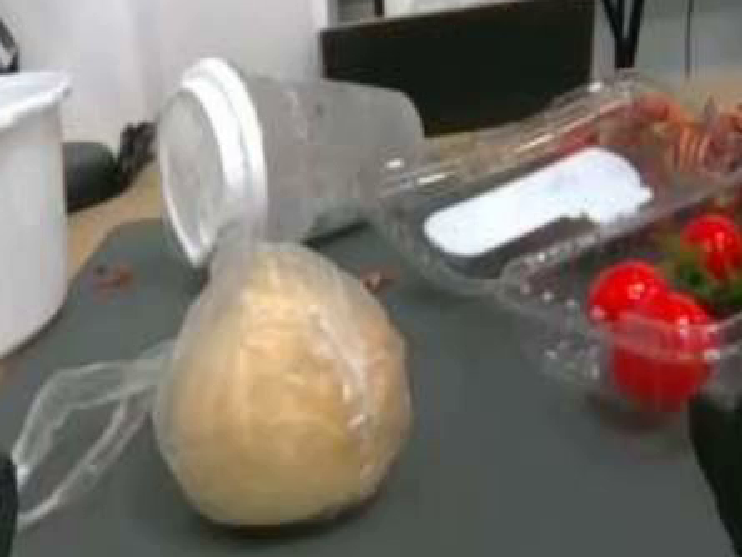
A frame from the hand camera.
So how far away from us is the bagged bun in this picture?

~23.6 cm

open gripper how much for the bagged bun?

~7.5 cm

